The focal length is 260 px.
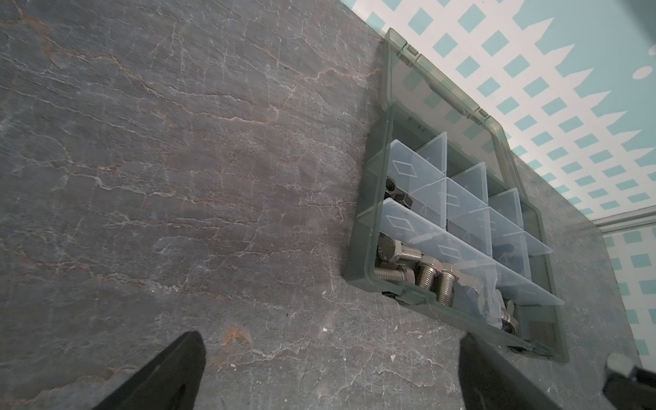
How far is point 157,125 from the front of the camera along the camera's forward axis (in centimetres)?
20.6

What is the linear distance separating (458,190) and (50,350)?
34.8 cm

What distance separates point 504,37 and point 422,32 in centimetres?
13.2

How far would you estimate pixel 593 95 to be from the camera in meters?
0.460

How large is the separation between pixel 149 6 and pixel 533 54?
55.4cm

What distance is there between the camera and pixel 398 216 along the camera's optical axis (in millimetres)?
240

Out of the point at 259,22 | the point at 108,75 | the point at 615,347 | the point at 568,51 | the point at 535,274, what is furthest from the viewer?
the point at 615,347

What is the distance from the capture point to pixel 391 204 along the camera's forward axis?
0.745ft

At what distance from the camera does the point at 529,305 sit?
1.165 ft

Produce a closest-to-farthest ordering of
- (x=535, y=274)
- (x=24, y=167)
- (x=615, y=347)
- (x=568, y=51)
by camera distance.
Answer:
(x=24, y=167)
(x=535, y=274)
(x=568, y=51)
(x=615, y=347)

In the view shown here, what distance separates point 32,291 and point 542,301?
485mm

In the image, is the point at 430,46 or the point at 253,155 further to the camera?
the point at 430,46

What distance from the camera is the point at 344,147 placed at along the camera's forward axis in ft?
0.985

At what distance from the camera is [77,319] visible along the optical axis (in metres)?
0.150

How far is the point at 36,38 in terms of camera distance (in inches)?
7.20

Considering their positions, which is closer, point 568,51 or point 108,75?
point 108,75

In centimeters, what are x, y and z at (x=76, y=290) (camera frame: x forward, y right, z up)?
(15.3, -15.0, -4.8)

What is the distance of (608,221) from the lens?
673 millimetres

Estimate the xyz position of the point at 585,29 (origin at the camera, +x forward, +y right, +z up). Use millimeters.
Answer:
(389, 395, 251)

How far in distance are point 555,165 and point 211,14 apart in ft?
2.418

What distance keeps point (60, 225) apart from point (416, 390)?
0.305 m

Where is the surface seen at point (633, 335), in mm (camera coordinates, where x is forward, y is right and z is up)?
(550, 649, -261)

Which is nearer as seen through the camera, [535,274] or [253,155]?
[253,155]
